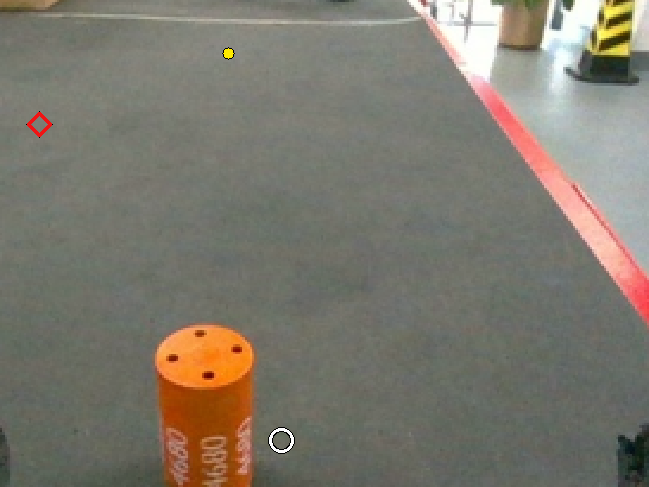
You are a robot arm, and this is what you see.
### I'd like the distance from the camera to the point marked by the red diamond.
804 mm or so.

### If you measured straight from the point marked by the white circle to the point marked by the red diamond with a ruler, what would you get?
About 570 mm, straight-line.

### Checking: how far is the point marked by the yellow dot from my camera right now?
I'd estimate 1113 mm.

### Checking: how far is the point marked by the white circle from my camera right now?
Somewhere near 386 mm.

